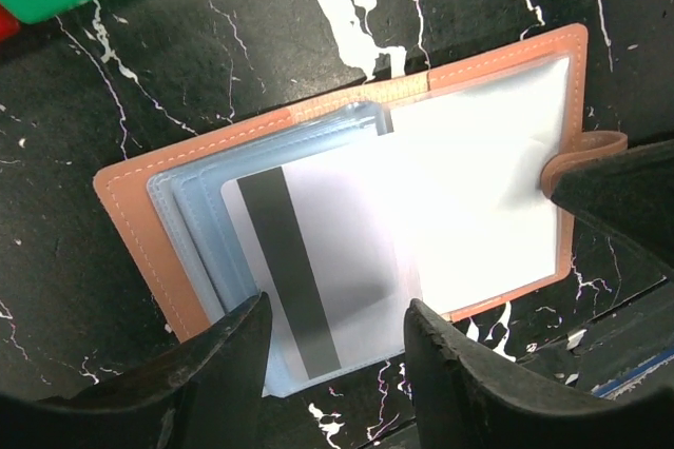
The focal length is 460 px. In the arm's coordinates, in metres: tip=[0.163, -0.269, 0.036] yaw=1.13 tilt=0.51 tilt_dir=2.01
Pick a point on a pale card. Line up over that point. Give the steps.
Pale card: at (345, 256)
Where the gripper would land: (324, 288)
Gap right in the image ≈ 0.007 m
Gap up in the image ≈ 0.011 m
Image right, in the arm's axes = (cos(yaw), sin(yaw)) = (cos(1.13), sin(1.13)) = (0.427, 0.904)
Image up, in the arm's axes = (-sin(yaw), cos(yaw)) = (-0.904, 0.427)
Move = gap right × image right + gap up × image up = 0.007 × (0.427, 0.904) + 0.011 × (-0.904, 0.427) = (-0.007, 0.011) m
Goal = tip + move = (0.163, -0.269) + (-0.007, 0.011) = (0.156, -0.258) m
Distance to move = √((-0.007)² + 0.011²) = 0.013 m
Lined up to begin with (within 0.02 m)? 0.013 < 0.02, so yes
